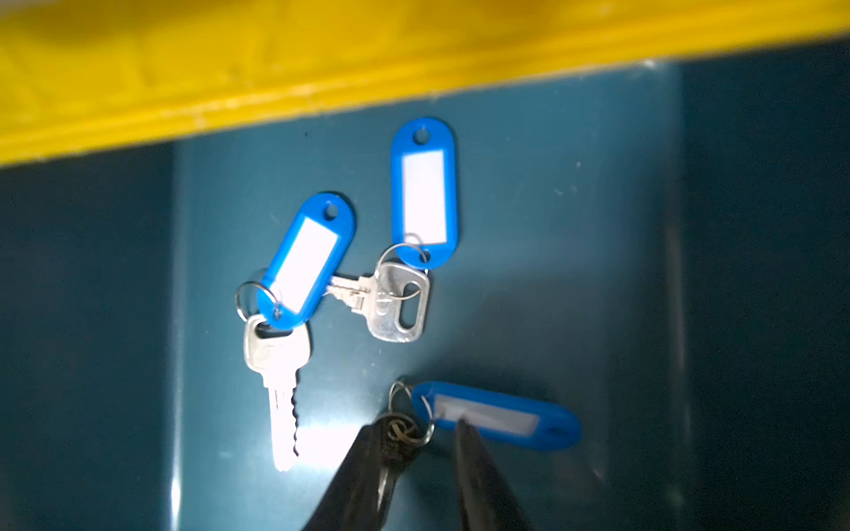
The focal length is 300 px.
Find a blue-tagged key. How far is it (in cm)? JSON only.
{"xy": [320, 233], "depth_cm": 11.2}
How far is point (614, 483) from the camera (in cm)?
9.5
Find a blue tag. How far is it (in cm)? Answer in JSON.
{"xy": [423, 142], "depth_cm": 11.1}
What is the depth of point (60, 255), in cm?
9.5
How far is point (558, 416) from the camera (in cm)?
9.5
